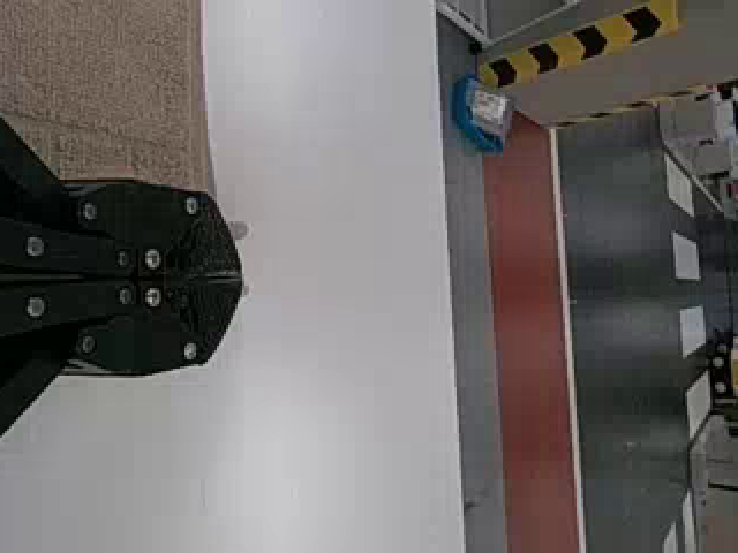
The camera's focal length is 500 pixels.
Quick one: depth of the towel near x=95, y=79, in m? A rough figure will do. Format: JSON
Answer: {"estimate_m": 0.22}
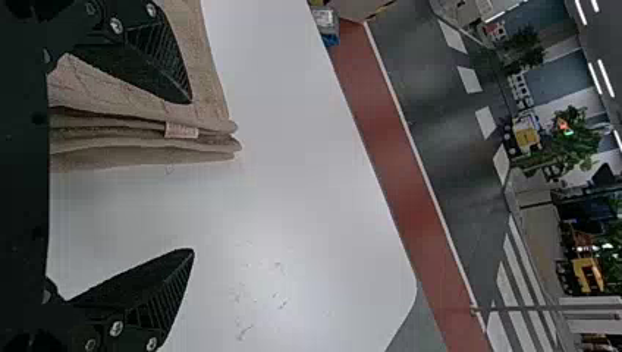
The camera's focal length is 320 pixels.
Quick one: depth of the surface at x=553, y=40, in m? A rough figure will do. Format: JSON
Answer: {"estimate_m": 11.09}
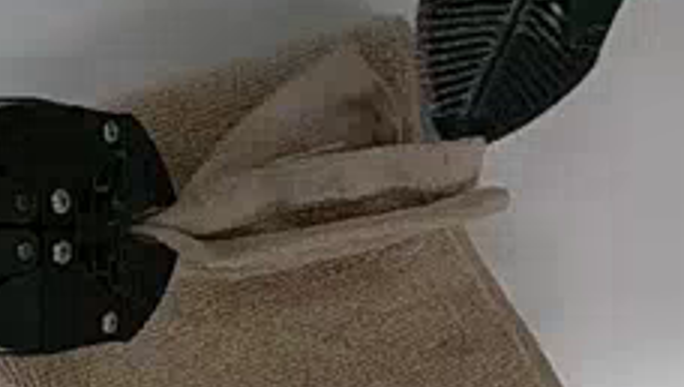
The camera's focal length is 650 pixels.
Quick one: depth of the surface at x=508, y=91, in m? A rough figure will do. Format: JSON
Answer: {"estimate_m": 0.19}
